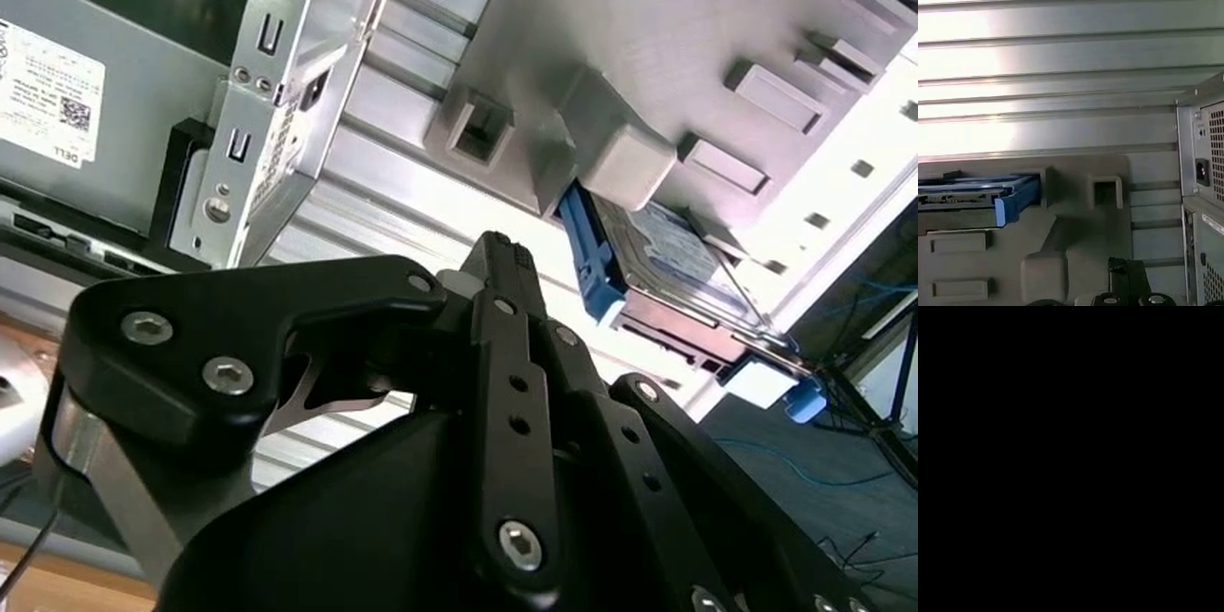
Any idea how far the disk at (939, 201) is from pixel (1001, 5)? [millimeters] About 238 millimetres
Any idea how far pixel (1131, 24) is from pixel (1114, 297)? [millimeters] About 319 millimetres
Any idea how far pixel (943, 214) is from pixel (1108, 21)? [millimeters] About 255 millimetres
Any idea how far pixel (1091, 256) is from pixel (1136, 236)? [millimeters] About 50 millimetres
Pixel (1136, 236) closer than 920 millimetres to the lens? (yes/no) Yes
